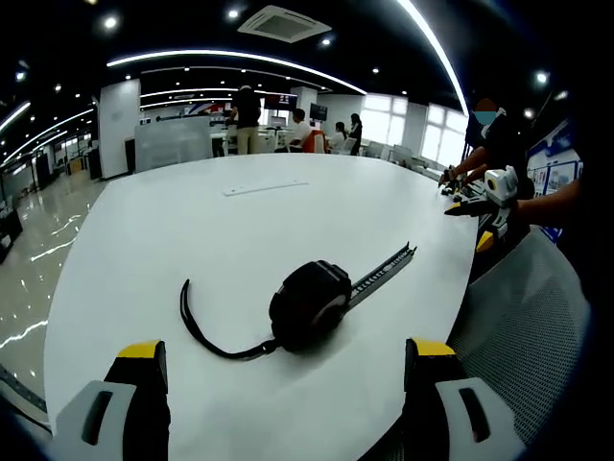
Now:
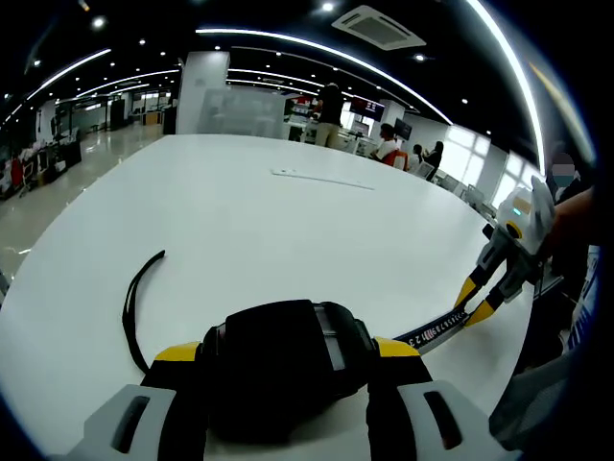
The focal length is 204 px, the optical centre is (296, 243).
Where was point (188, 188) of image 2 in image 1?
[169, 227]
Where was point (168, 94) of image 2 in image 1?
[86, 136]
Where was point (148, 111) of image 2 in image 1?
[70, 160]
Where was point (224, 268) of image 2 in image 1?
[238, 275]
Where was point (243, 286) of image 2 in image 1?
[257, 281]
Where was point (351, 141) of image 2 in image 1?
[272, 137]
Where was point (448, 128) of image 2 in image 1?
[363, 98]
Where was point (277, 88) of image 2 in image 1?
[189, 103]
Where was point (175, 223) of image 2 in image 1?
[179, 258]
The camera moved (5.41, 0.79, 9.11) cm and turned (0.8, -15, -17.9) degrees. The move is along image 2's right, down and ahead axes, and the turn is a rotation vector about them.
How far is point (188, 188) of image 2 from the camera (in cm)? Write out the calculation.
In image 1: (169, 227)
Lens distortion: too large to triangulate
Estimated depth ≈ 31.2 cm
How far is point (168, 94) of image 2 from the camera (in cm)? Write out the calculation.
In image 1: (86, 136)
Lens distortion: too large to triangulate
Estimated depth ≈ 350.0 cm
